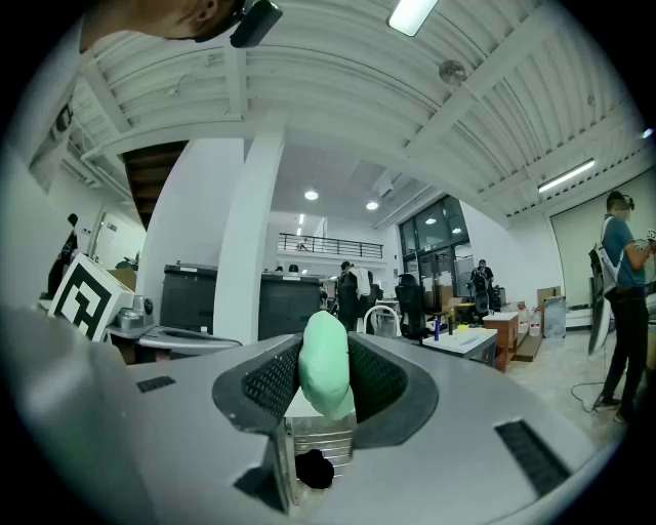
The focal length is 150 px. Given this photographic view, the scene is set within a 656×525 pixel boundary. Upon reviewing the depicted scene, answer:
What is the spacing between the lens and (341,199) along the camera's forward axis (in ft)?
20.438

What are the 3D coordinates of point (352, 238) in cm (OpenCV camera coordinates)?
(116.7, -103.0, 730.2)

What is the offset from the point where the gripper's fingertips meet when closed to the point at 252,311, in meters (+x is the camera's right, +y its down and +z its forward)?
(-0.414, 0.236, 0.694)

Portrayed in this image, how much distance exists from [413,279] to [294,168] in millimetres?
4951

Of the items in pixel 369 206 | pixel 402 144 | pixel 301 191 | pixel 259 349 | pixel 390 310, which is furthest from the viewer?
pixel 369 206

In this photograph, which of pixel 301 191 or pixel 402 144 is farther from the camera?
pixel 301 191

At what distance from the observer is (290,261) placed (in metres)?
6.360

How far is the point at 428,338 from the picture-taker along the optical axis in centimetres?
115.2

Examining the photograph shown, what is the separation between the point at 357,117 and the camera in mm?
1291

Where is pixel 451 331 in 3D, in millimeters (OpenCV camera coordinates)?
(1186, 688, 1174)

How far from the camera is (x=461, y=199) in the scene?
6.596 ft

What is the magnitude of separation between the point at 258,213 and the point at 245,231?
138 mm

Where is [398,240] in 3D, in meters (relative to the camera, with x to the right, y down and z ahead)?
(3.288, -0.909, 6.832)

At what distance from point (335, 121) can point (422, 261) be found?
596.2 cm

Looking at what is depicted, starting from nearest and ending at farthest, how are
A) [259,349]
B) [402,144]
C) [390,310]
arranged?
[259,349], [390,310], [402,144]

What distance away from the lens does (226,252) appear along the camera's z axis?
0.797 m

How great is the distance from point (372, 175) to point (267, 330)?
5.514 m

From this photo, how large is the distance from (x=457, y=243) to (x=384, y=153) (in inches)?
180.67

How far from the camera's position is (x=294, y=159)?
4374mm

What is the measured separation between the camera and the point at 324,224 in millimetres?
7015

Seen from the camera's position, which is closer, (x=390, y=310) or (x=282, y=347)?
(x=282, y=347)

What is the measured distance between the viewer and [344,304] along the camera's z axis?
159.8 centimetres

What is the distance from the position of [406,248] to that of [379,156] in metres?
6.012

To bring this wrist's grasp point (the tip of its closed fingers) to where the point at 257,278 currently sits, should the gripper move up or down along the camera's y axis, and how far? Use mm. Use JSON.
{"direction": "down", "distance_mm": 63}

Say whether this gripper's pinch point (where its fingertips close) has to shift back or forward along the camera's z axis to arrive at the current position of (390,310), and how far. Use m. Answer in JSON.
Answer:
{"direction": "forward", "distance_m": 0.733}

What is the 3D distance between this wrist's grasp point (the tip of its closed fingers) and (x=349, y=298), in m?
1.547

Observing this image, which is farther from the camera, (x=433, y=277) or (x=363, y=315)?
(x=433, y=277)
